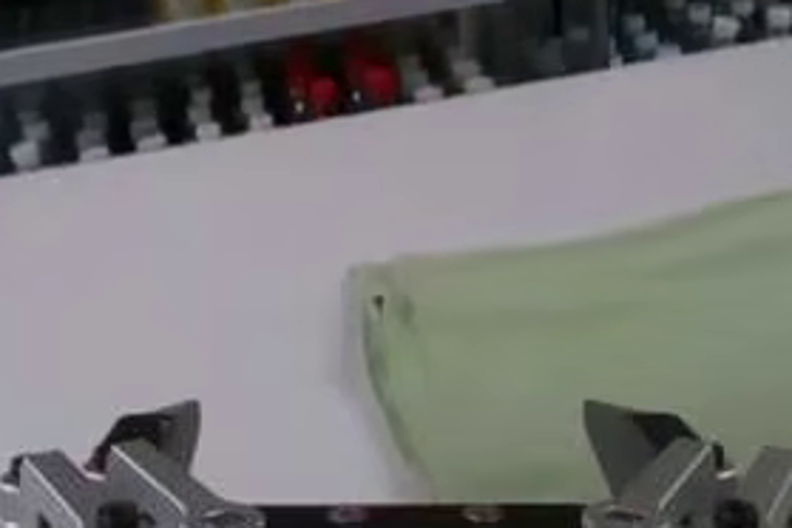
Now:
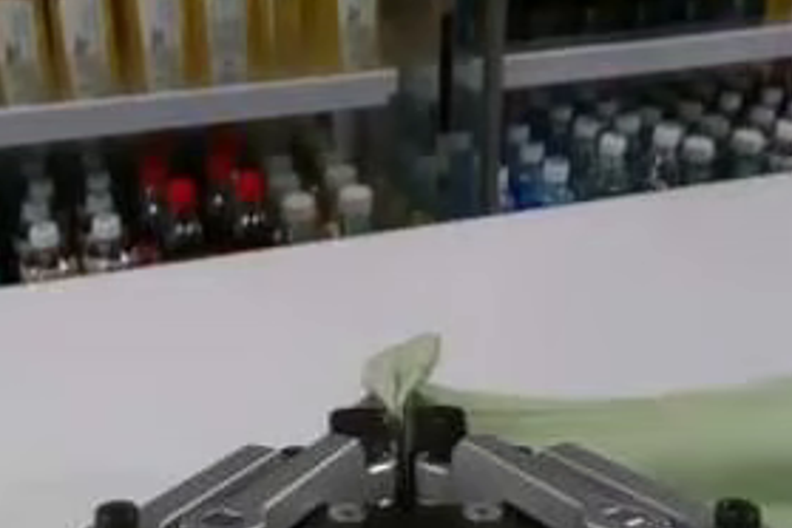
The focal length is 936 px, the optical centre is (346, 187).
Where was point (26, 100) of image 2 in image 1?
[187, 16]
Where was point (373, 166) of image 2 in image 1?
[497, 60]
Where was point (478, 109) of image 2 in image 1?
[588, 0]
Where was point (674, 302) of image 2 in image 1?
[726, 129]
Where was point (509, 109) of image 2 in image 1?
out of view
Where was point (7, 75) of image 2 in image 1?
out of view
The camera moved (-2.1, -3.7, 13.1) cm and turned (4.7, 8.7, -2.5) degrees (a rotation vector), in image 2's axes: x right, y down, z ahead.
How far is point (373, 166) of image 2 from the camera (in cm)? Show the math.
In image 1: (497, 60)
Lens distortion: small
Without the rotation = (497, 60) rotated by (-4.7, -8.7, 2.5) degrees = (357, 142)
Shift in y = 142 - 166 = -24 px
Pixels from centre = 142 - 187 = -45 px
Depth = (focal length * move down - pixels from centre * move ahead) / shift = (936 * (-3.7) - (-45) * 13.1) / (-24) = (-3463.2 - (-589.5)) / (-24) = -2873.7 / (-24) = 119.7 cm
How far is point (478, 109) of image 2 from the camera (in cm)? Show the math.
In image 1: (588, 0)
Lens distortion: small
Without the rotation = (588, 0) rotated by (-4.7, -8.7, 2.5) degrees = (445, 90)
Shift in x = 445 - 478 = -33 px
Pixels from centre = 445 - 346 = 99 px
Depth = (focal length * move right - pixels from centre * move ahead) / shift = (936 * (-2.1) - 99 * 13.1) / (-33) = (-1965.6 - 1296.9) / (-33) = -3262.5 / (-33) = 98.9 cm
